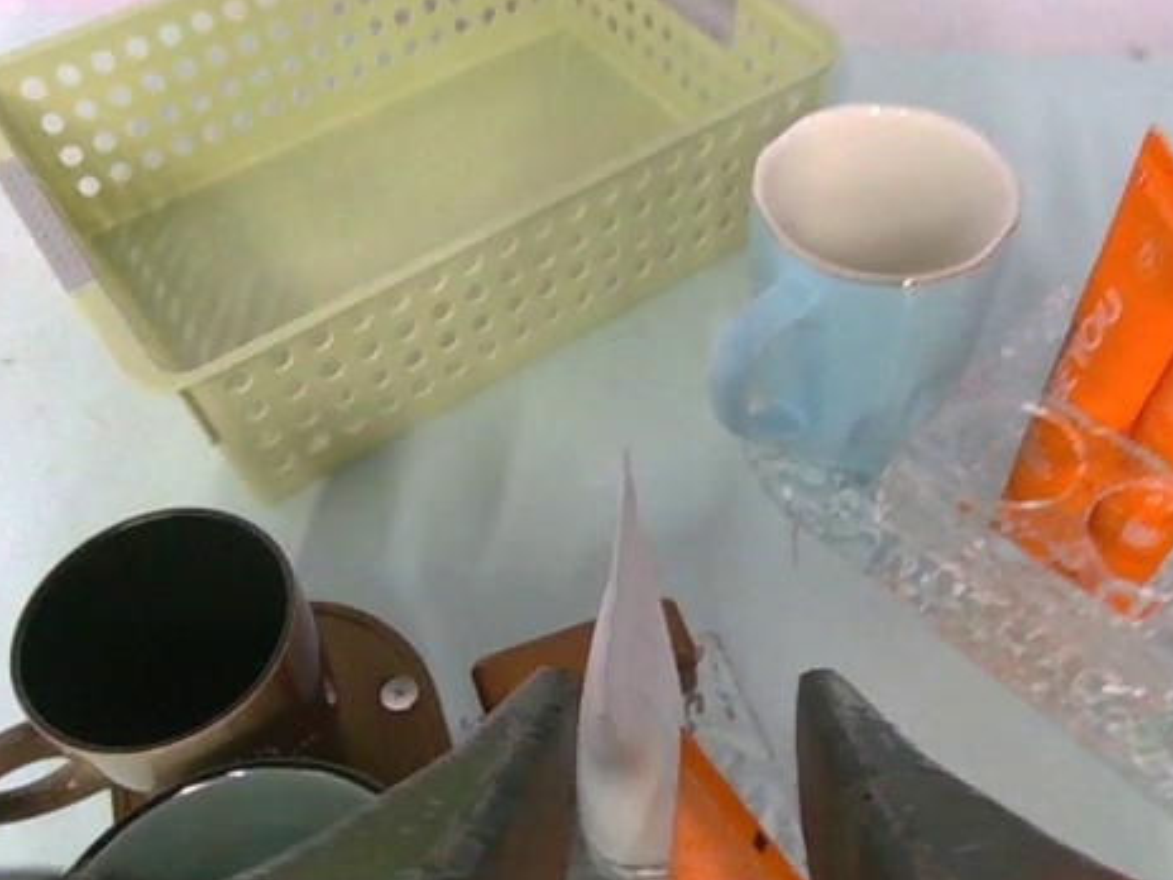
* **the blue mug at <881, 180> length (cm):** 12.0
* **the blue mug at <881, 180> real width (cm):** 7.5
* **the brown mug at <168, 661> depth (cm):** 29.5
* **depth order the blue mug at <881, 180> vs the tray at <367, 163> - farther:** tray
